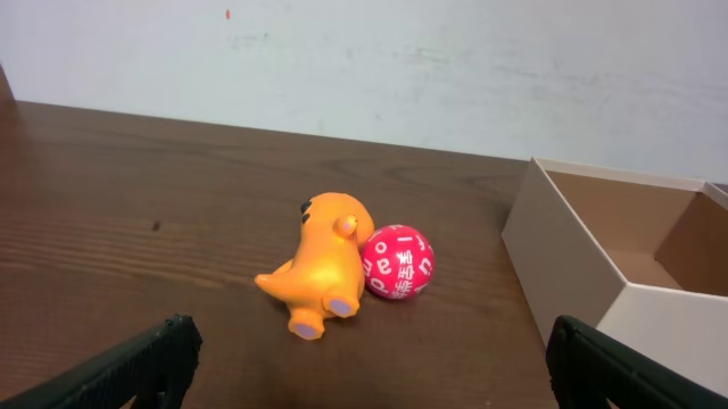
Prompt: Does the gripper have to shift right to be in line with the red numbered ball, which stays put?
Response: Yes.

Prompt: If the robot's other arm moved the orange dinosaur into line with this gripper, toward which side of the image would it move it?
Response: Right.

